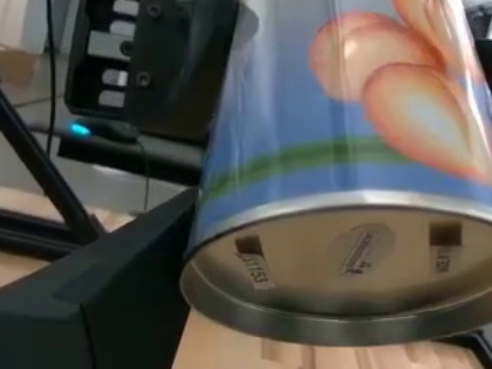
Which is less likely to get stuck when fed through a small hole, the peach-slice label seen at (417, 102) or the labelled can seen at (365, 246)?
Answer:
the peach-slice label
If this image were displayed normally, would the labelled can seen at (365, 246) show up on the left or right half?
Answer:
right
